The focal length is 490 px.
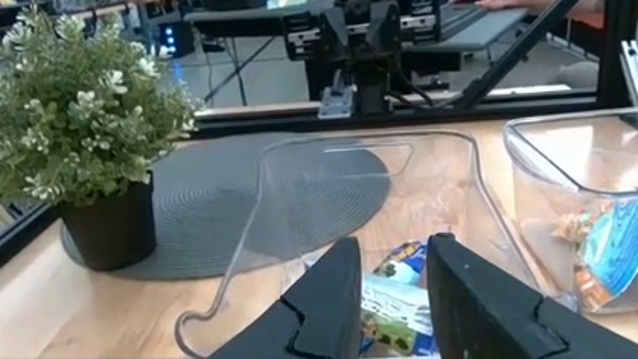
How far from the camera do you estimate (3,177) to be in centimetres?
36.6

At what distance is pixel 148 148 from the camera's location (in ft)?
1.324

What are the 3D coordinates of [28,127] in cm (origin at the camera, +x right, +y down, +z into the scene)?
(-21.2, -3.9, 36.9)

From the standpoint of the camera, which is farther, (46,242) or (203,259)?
(46,242)

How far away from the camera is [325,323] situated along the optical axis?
68 mm

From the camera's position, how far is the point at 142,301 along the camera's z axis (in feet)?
1.395

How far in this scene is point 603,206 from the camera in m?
0.338

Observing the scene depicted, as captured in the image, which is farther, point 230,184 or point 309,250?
point 230,184

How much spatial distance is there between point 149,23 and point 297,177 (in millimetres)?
4302

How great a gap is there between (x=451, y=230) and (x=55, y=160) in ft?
1.127

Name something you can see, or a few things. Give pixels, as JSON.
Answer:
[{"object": "table", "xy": [553, 198]}]

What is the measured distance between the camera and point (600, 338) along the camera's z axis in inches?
2.42

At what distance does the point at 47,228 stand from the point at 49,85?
0.825ft

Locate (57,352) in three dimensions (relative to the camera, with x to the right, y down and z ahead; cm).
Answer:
(-19.5, 12.9, 38.0)

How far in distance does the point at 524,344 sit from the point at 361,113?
0.729m

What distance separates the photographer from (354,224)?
0.495m

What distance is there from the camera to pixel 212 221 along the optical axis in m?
0.542

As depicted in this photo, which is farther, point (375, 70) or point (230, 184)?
point (375, 70)
